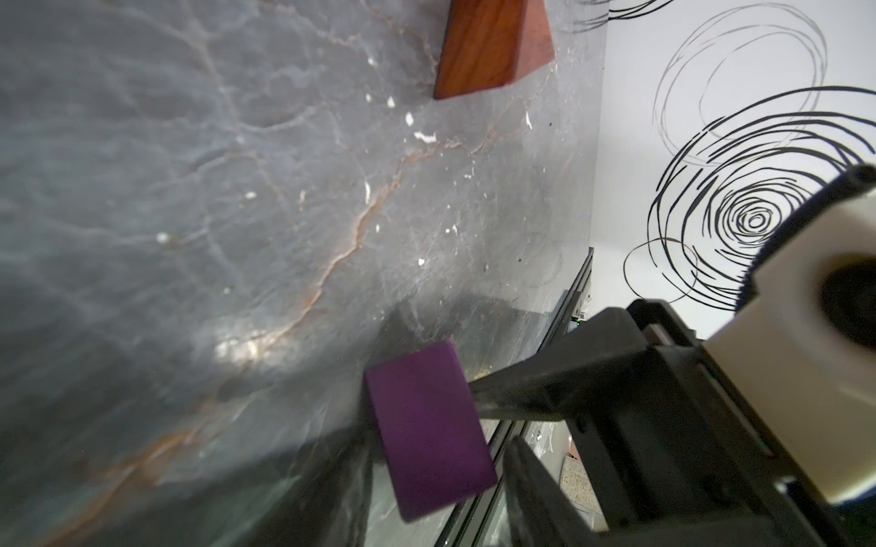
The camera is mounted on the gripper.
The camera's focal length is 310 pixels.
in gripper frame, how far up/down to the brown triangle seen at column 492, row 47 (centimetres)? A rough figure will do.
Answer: up by 11 cm
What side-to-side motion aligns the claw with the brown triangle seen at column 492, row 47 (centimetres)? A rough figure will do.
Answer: right by 2 cm
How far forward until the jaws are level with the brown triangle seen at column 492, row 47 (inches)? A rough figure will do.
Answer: 2 in
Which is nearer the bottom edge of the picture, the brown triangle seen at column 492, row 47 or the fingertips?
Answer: the fingertips
